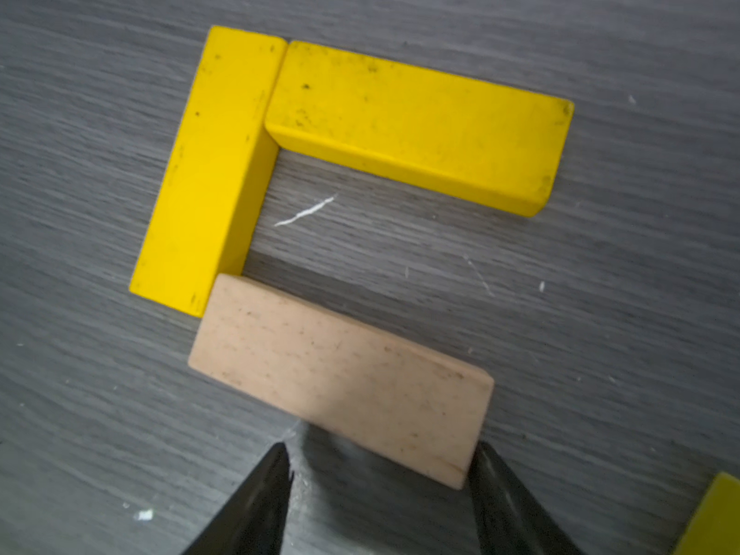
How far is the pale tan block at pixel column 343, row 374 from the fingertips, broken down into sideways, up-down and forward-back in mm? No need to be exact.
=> left by 13, up by 25, forward by 6
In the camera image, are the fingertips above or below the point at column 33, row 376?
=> below
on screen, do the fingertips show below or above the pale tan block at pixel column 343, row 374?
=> below
